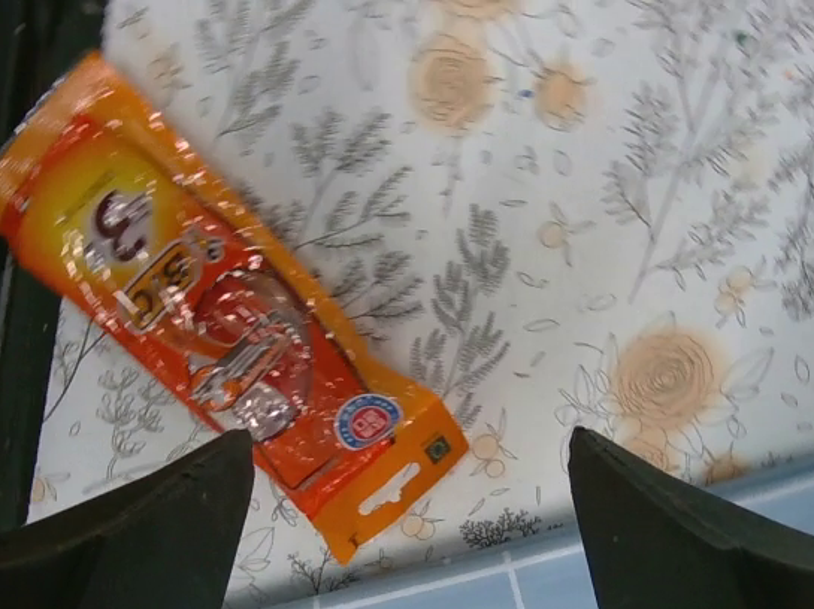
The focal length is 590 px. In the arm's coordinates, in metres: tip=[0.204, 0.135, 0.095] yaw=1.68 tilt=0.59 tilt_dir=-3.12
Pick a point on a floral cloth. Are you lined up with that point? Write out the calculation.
Floral cloth: pixel (605, 215)
Going straight down, the gripper lands at: (400, 352)
Offset right in the picture ~ 0.077 m
Offset up in the picture ~ 0.052 m
Picture right, in the arm's axes = (cos(yaw), sin(yaw)) = (cos(1.68), sin(1.68)) = (-0.109, 0.994)
Picture up, in the arm's axes = (-sin(yaw), cos(yaw)) = (-0.994, -0.109)
Move = offset right * picture right + offset up * picture up = 0.077 * (-0.109, 0.994) + 0.052 * (-0.994, -0.109) = (-0.060, 0.071) m
New position = tip + move = (0.204, 0.135) + (-0.060, 0.071) = (0.144, 0.206) m
Length of the move = sqrt((-0.060)**2 + 0.071**2) = 0.093 m
Lined up (within 0.02 m)? 0.093 >= 0.02, so no
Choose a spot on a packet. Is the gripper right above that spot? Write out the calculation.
Packet: pixel (105, 205)
Going straight down, the gripper lands at: (400, 352)
Offset right in the picture ~ -0.096 m
Offset up in the picture ~ 0.057 m
Picture right, in the arm's axes = (cos(yaw), sin(yaw)) = (cos(1.68), sin(1.68)) = (-0.109, 0.994)
Picture up, in the arm's axes = (-sin(yaw), cos(yaw)) = (-0.994, -0.109)
Move = offset right * picture right + offset up * picture up = -0.096 * (-0.109, 0.994) + 0.057 * (-0.994, -0.109) = (-0.046, -0.102) m
New position = tip + move = (0.204, 0.135) + (-0.046, -0.102) = (0.158, 0.033) m
Length of the move = sqrt((-0.046)**2 + (-0.102)**2) = 0.112 m
Lined up (within 0.02 m)? 0.112 >= 0.02, so no
